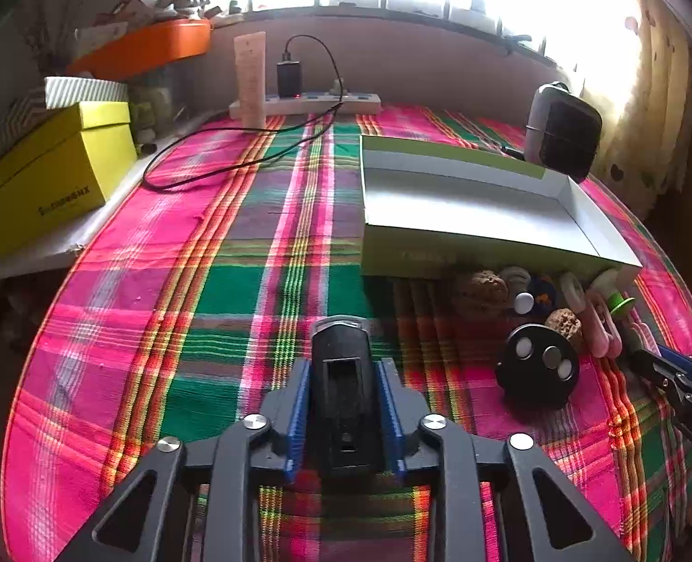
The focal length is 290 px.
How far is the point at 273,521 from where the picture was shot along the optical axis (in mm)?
80

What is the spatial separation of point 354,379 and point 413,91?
0.631 m

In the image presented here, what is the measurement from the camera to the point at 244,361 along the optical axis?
0.422 feet

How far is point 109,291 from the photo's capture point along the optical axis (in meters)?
0.153

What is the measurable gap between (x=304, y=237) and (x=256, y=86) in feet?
0.884

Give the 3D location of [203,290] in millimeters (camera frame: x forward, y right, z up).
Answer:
(157, -85, -5)

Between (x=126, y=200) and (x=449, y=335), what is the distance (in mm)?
324

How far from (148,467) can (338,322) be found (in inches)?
3.62

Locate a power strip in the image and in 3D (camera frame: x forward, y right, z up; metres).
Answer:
[306, 104], at (0.406, -0.063, 0.289)

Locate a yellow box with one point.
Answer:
[48,181]

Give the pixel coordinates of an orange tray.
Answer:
(147, 50)

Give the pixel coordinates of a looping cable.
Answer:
[231, 162]

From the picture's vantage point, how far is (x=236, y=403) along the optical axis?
114 mm

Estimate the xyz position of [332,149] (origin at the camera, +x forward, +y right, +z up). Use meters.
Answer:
(0.294, -0.014, 0.144)

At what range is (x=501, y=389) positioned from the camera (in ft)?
0.397

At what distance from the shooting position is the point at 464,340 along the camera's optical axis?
141 millimetres

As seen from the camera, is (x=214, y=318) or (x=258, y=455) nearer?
(x=258, y=455)

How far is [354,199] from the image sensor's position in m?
0.224

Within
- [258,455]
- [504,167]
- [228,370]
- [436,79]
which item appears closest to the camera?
[258,455]

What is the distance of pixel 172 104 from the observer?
377mm

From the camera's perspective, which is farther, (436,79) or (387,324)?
(436,79)
